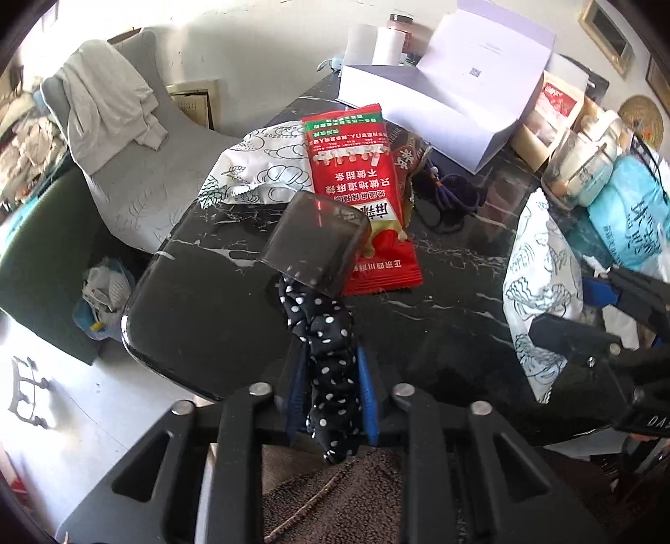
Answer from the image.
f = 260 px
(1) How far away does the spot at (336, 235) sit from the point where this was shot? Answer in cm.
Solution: It's roughly 12.5 centimetres from the lens.
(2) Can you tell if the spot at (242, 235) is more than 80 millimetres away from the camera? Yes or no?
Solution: Yes.
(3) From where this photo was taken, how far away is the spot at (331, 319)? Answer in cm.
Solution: It's about 11.3 centimetres away.
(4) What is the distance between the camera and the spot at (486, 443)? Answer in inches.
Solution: About 1.9 inches from the camera.
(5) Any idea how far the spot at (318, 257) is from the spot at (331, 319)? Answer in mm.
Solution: It's about 30 millimetres.
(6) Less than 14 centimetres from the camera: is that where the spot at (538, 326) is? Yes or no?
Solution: Yes.
